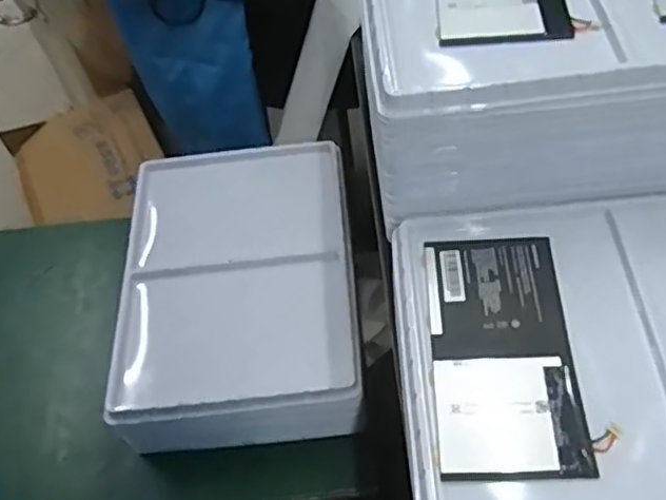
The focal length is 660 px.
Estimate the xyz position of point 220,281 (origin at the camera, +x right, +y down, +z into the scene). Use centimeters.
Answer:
(-12.1, 3.4, 71.9)

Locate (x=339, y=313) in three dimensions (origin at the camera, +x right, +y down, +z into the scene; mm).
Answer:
(7, 66, 689)

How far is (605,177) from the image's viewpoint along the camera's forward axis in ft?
1.60

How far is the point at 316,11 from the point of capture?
2.510 feet

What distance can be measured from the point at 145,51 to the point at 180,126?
4.96 inches

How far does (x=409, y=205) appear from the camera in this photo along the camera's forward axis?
50.9cm

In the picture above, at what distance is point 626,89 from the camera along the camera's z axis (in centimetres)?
42.7

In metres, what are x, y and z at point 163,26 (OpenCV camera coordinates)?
(-0.247, -0.325, 0.978)

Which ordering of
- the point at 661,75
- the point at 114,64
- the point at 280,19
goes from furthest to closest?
1. the point at 114,64
2. the point at 280,19
3. the point at 661,75

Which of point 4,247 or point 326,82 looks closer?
point 326,82

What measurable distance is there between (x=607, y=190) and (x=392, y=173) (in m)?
0.17

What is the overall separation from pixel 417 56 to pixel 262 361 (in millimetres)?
378

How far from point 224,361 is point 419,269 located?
302 millimetres

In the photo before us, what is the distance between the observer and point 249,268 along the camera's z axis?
0.72 metres

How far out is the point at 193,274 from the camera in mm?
722

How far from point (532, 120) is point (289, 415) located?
1.202ft

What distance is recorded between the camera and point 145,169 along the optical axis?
803 mm

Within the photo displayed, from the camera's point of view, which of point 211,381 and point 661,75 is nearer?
point 661,75

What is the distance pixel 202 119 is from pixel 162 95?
0.276ft

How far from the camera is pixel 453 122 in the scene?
0.44m

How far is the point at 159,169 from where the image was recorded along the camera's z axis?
80.6 centimetres

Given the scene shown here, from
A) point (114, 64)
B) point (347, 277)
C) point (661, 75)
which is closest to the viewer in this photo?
point (661, 75)

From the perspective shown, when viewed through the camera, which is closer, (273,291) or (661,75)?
(661,75)
